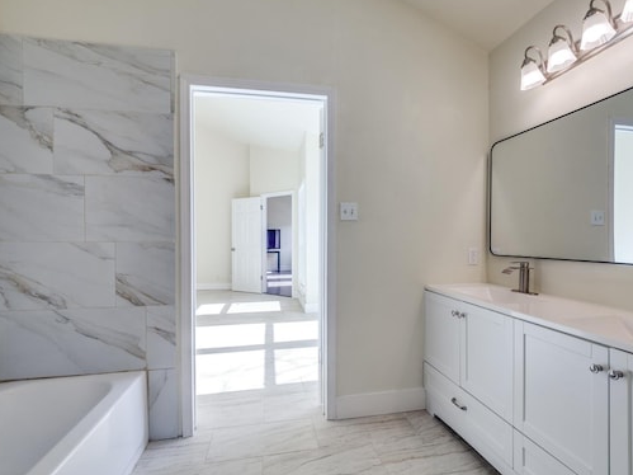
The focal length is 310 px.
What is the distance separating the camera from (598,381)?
3.33ft

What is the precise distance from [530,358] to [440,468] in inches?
29.5

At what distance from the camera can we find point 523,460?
4.27 ft

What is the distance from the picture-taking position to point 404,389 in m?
2.02

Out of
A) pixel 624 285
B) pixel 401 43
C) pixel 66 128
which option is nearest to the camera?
pixel 624 285

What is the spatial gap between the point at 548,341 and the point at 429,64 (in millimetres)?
1795

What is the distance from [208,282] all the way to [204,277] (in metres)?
0.13

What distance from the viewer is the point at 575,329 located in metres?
1.08

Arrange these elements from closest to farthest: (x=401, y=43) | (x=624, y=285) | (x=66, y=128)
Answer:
(x=624, y=285) < (x=66, y=128) < (x=401, y=43)

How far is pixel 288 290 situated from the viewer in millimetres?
6565

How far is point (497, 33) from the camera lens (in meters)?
1.99

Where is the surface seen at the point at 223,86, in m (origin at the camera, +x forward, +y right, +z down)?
(1.80, -0.54, -0.87)

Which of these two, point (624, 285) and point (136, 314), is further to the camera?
point (136, 314)

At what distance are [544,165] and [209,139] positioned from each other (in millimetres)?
6111

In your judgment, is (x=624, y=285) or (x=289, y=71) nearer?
(x=624, y=285)

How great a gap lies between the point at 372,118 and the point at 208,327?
3.18 meters

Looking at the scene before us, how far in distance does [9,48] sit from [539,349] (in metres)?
2.91

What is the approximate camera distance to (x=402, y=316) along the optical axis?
203 cm

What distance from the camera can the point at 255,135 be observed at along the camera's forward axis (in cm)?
591

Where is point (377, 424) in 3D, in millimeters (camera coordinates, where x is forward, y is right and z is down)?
(1882, 376, 1153)

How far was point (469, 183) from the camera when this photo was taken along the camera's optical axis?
2117 millimetres

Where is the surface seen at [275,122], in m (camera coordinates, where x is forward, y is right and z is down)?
(4.97, -0.65, -1.85)

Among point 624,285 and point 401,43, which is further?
point 401,43
